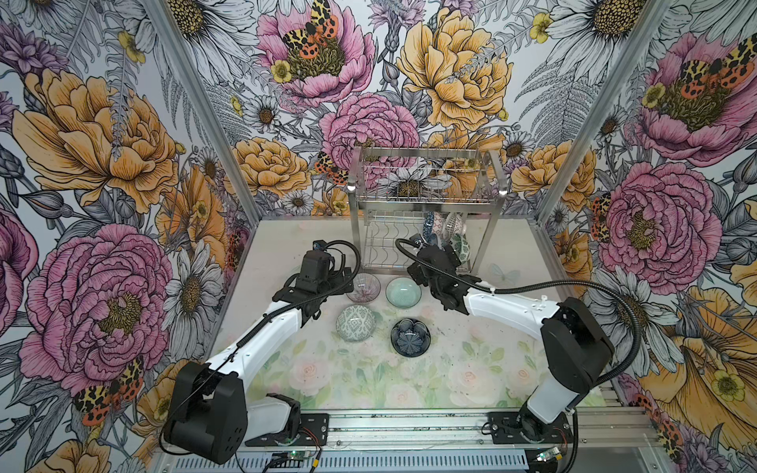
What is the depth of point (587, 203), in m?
1.01
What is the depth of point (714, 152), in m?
0.62
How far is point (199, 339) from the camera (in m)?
0.89
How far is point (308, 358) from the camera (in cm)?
87.1
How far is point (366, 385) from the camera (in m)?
0.82
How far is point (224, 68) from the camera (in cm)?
82.8
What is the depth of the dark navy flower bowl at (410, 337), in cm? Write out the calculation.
Endpoints: (396, 323), (424, 351)
Real span ≈ 11.2 cm
Span in pixels = √((424 - 396)² + (351 - 323)²) = 40 px
Focal length ≈ 300 px
Distance from the camera = focal length × real span / span in pixels = 300 × 11.2 / 40 = 84.0 cm
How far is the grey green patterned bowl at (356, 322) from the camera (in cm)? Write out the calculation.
Endpoints: (356, 304), (356, 341)
Real span ≈ 11.0 cm
Span in pixels = 341 - 304 = 37 px
Distance from the camera = focal length × real span / span in pixels = 300 × 11.0 / 37 = 89.2 cm
